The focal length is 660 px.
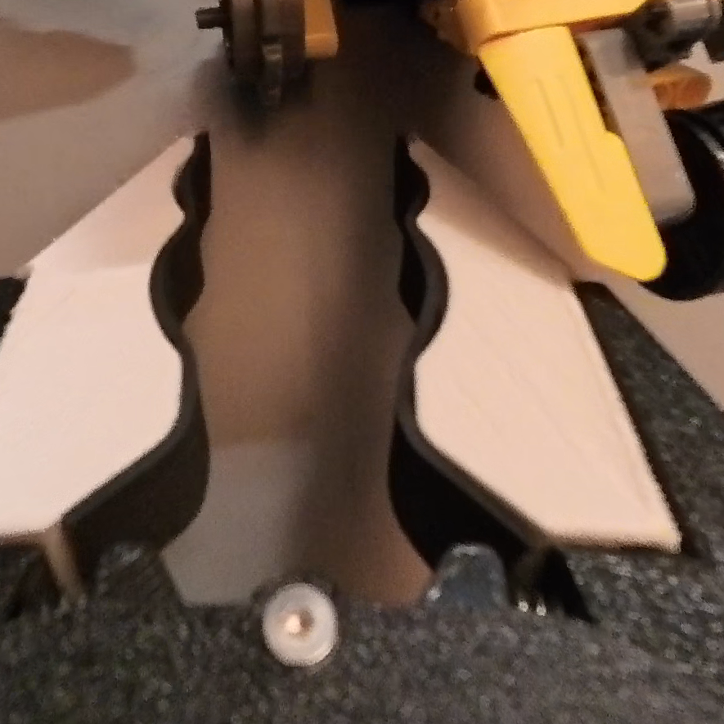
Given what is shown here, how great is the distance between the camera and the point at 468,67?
0.543ft

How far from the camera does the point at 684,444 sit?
0.255 feet

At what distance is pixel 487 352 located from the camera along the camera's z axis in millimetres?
85

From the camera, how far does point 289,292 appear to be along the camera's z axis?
154 mm

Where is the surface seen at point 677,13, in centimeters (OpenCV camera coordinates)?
(4.3, -4.8, 8.5)

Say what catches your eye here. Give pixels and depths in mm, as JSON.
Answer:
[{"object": "small dark gear", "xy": [259, 32], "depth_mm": 124}]

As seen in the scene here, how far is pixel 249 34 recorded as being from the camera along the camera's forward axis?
0.126m

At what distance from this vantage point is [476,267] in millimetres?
97

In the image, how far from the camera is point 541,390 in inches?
3.21

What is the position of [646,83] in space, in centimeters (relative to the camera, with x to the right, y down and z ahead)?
(4.1, -4.1, 9.2)

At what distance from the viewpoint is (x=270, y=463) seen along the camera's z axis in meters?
0.152
